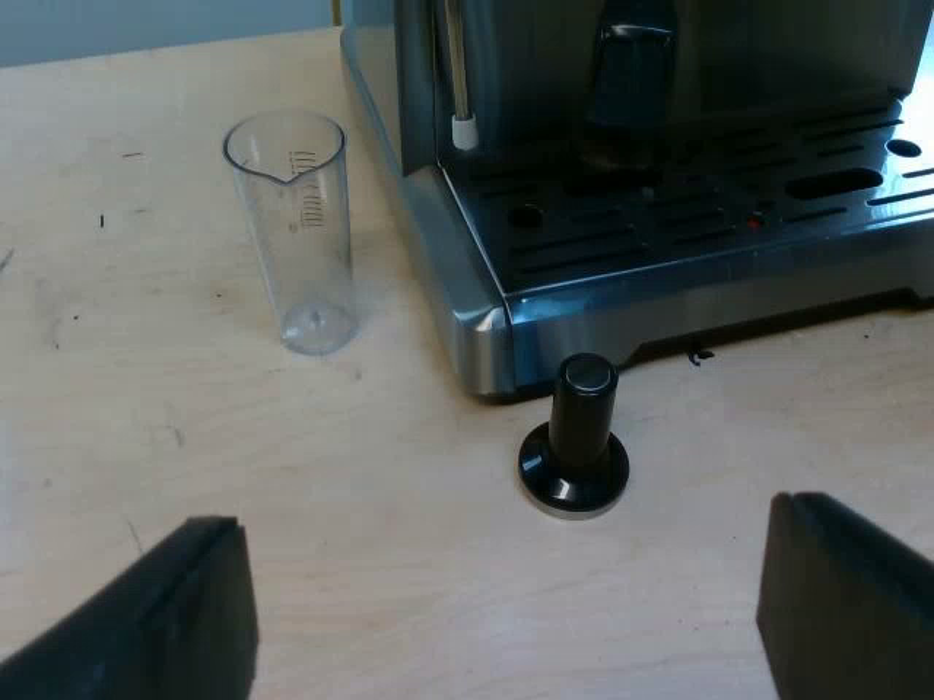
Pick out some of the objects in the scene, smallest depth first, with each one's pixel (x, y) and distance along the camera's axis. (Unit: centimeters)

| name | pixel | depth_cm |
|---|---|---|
| black coffee tamper | [572, 465] | 37.8 |
| clear plastic measuring cup | [289, 165] | 40.3 |
| silver espresso machine | [615, 180] | 46.5 |

